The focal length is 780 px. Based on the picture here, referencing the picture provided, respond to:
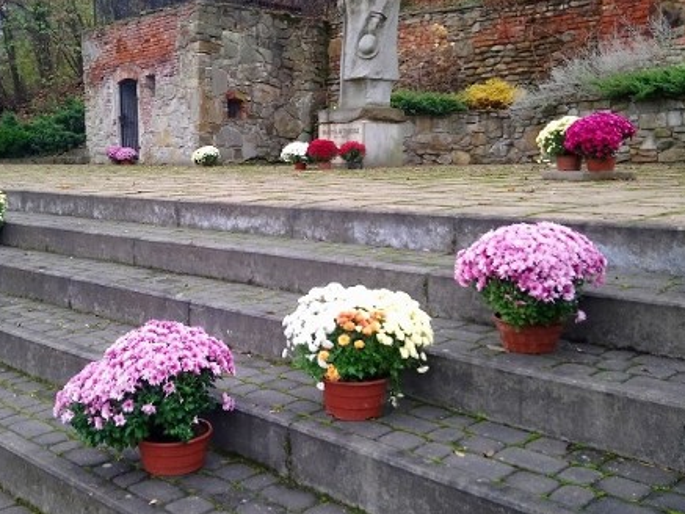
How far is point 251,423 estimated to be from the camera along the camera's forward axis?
3264mm

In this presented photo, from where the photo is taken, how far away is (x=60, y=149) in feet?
68.7

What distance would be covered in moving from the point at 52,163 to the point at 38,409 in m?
16.8

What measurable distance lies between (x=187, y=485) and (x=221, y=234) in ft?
10.8

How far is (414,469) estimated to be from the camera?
2684 millimetres

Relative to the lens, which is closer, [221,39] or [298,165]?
[298,165]

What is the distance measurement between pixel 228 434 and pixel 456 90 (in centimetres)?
1359

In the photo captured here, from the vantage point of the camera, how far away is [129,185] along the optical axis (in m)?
9.79

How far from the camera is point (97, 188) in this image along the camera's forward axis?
359 inches

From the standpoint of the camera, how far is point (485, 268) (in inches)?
126

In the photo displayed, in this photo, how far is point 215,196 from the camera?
23.9ft

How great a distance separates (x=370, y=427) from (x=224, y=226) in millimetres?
3520

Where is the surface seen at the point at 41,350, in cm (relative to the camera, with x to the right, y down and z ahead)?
(-173, 53, 436)

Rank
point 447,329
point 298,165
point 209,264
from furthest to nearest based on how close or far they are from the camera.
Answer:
point 298,165 → point 209,264 → point 447,329

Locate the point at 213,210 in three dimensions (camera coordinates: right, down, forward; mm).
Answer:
(-1074, -385, 6408)

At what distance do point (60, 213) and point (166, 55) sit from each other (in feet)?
29.4

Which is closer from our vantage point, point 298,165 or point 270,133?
point 298,165

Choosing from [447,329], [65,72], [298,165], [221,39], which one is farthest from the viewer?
[65,72]

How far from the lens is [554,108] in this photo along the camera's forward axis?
1183 cm

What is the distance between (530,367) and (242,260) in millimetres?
2403

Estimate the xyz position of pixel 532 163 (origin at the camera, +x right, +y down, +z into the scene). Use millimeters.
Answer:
(2777, -1383, 11768)

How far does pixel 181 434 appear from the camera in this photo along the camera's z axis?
3.03 metres

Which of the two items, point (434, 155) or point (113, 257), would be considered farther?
point (434, 155)
